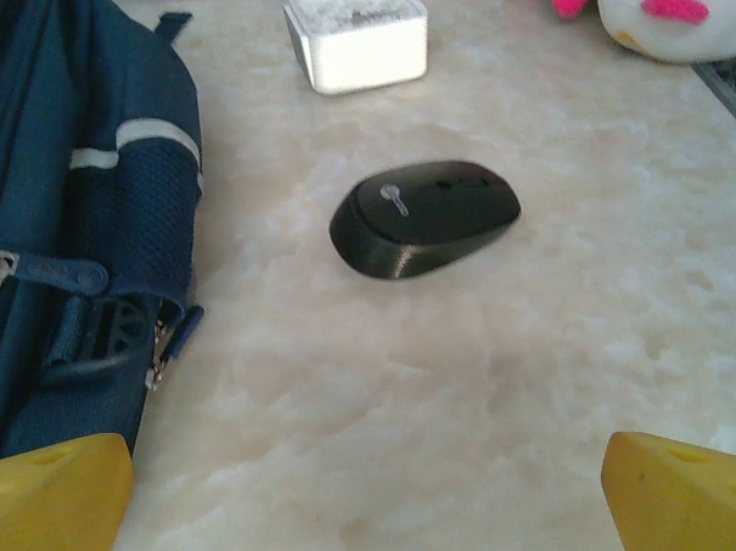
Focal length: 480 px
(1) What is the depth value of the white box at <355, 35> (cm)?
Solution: Estimated at 31.1 centimeters.
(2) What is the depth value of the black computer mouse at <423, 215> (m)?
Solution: Somewhere near 0.223 meters.
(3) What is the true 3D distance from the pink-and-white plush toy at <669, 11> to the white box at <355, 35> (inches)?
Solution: Straight line: 7.6 inches.
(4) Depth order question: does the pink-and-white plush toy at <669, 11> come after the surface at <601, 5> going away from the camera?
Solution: no
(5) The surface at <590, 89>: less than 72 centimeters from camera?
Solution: yes
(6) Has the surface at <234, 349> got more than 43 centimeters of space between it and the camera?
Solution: no
